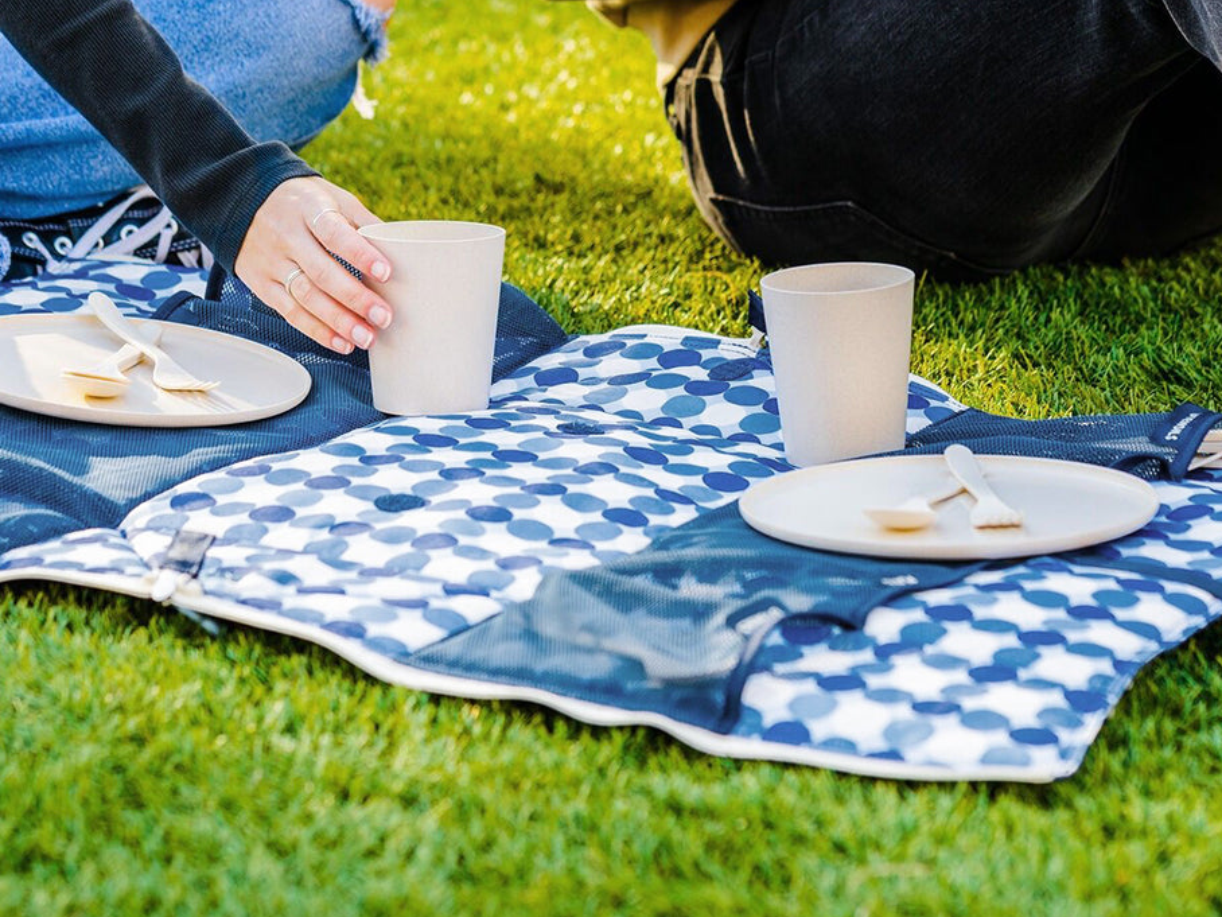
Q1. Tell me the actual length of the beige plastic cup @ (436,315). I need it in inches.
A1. 4.7 inches

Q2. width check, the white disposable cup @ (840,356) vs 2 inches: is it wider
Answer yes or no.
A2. Yes

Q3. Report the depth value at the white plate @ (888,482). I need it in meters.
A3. 1.524 meters

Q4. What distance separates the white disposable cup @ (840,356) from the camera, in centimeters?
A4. 156.5 centimeters

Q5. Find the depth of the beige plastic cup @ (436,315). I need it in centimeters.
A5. 163.3 centimeters

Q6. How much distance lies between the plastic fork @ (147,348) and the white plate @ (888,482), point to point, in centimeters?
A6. 49.5 centimeters

